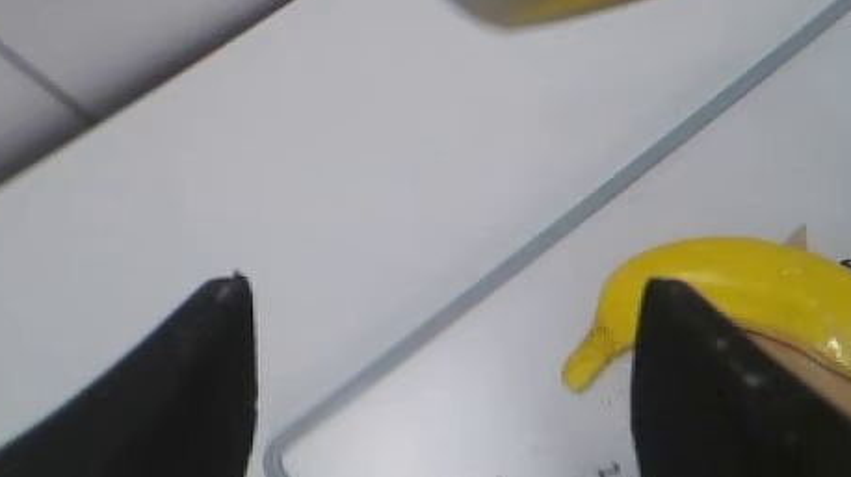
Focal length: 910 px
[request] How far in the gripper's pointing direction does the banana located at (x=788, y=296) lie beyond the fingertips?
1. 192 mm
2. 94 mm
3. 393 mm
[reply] 1
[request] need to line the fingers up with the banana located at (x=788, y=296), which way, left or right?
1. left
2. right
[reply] 2
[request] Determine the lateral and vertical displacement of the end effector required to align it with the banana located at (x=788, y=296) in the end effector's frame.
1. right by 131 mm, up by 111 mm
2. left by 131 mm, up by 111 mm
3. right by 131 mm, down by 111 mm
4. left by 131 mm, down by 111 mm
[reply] 3
